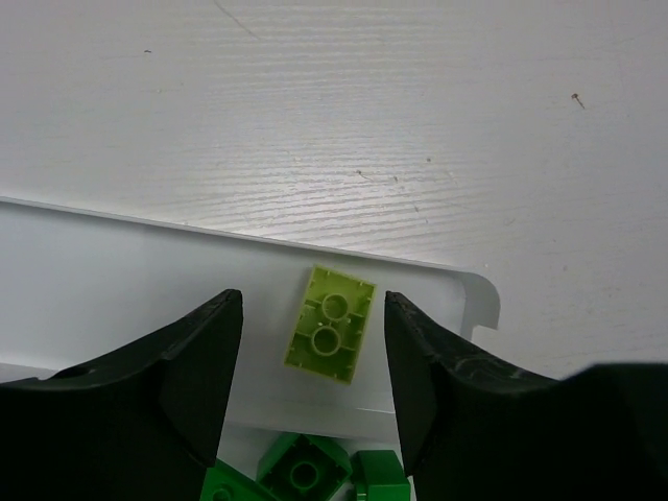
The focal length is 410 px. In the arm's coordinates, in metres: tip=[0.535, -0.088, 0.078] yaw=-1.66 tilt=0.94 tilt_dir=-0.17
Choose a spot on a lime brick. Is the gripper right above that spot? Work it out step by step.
Lime brick: pixel (329, 339)
Spot straight below the gripper: (306, 295)
Offset right in the image ≈ 0.011 m
Offset up in the image ≈ -0.020 m
Image right, in the arm's axes = (cos(yaw), sin(yaw)) = (cos(-1.66), sin(-1.66)) = (-0.089, -0.996)
Image up, in the arm's axes = (-sin(yaw), cos(yaw)) = (0.996, -0.089)
Move = offset right · image right + offset up · image up = 0.011 · (-0.089, -0.996) + (-0.020) · (0.996, -0.089) = (-0.021, -0.009) m
Goal = tip + move = (0.535, -0.088) + (-0.021, -0.009) = (0.514, -0.097) m
Length of the move = √((-0.021)² + (-0.009)²) = 0.023 m
Lined up (within 0.02 m)? 0.023 ≥ 0.02, so no
